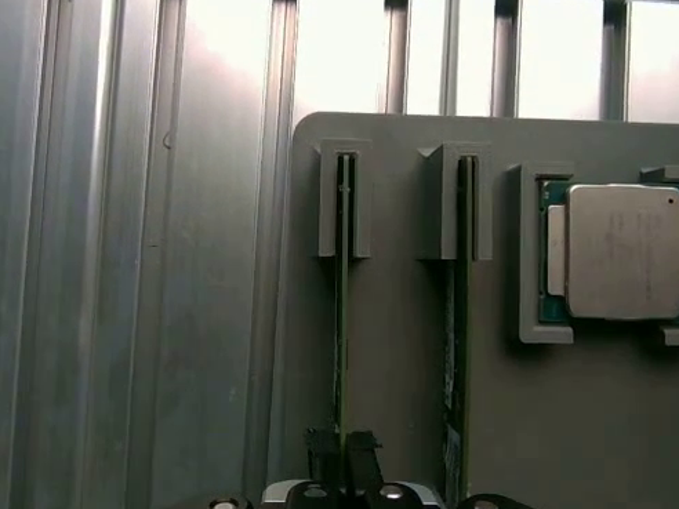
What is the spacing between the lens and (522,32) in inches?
7.73

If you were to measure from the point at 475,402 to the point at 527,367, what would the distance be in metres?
0.021

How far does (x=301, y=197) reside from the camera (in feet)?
0.608

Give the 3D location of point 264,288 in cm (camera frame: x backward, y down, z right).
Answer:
(-18.9, 1.2, -2.6)

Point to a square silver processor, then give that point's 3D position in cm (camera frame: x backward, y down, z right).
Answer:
(623, 253), at (-17.4, -0.1, 8.9)

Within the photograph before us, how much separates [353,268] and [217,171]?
0.059 m

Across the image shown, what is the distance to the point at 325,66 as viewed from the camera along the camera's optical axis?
0.191 metres

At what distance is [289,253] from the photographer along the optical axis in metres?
0.187

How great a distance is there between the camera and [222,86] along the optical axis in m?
0.189

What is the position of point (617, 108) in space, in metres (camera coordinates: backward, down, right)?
(-0.199, -0.053, 0.101)

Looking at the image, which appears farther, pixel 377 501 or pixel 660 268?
pixel 660 268

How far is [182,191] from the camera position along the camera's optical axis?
188mm

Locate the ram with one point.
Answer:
[342,305]

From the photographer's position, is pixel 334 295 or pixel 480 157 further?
pixel 334 295

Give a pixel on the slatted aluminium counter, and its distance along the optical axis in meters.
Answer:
(84, 266), 0.185 meters

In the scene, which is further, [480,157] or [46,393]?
[46,393]

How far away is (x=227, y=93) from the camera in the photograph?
7.46 inches

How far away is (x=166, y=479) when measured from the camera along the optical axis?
0.607ft

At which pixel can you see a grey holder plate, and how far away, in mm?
[595, 443], 187 mm

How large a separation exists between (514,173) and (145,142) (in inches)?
4.99

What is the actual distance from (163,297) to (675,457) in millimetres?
183
